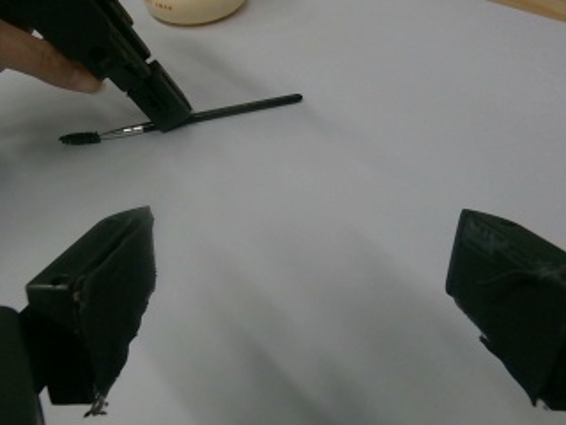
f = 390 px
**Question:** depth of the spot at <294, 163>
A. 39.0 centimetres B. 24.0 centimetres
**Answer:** B

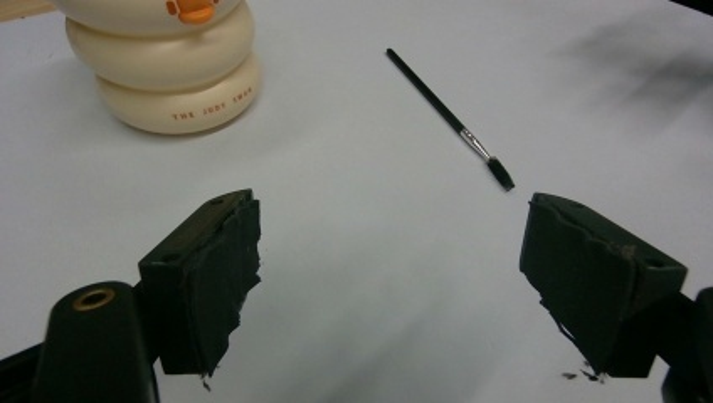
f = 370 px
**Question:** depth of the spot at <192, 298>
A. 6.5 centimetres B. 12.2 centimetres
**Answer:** A

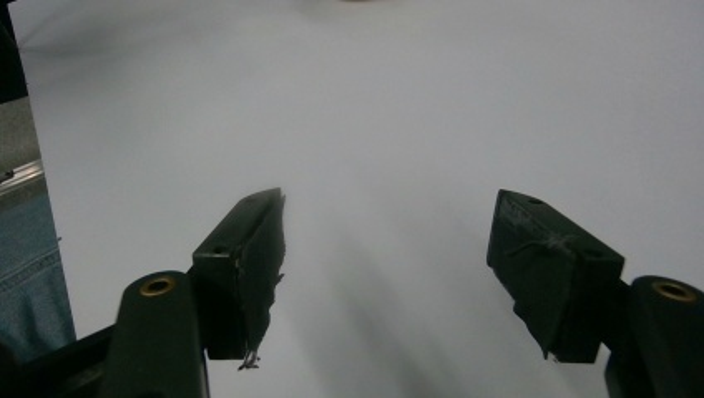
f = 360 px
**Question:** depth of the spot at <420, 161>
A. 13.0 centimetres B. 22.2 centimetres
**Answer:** B

